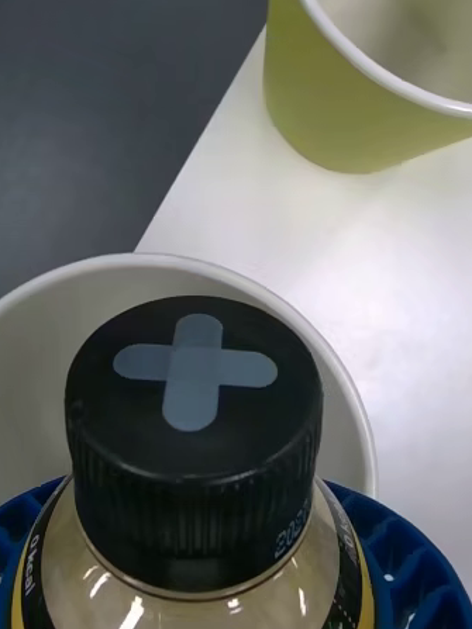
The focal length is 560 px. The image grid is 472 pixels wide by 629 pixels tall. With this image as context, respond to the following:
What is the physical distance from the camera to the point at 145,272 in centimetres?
24.3

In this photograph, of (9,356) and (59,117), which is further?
(59,117)

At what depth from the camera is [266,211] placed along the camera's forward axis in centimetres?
46.9

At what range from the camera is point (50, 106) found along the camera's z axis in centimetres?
46.3

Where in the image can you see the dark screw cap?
(193, 421)

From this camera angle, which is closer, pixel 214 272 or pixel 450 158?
pixel 214 272

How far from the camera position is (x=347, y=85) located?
26.6 cm

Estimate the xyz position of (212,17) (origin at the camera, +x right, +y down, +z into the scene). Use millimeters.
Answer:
(-20, -253, 466)

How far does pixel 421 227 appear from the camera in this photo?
481 millimetres

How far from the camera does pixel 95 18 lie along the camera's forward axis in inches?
18.24

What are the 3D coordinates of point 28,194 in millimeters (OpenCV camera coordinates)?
(-178, -103, 464)

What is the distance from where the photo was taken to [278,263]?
0.47 metres

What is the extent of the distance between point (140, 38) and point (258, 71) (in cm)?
10.5

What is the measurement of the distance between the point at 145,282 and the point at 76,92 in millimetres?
290

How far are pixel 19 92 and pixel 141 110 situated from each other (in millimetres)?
108

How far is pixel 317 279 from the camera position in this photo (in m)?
0.47

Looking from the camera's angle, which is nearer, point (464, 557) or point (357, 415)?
point (357, 415)

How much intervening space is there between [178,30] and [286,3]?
23.9 cm
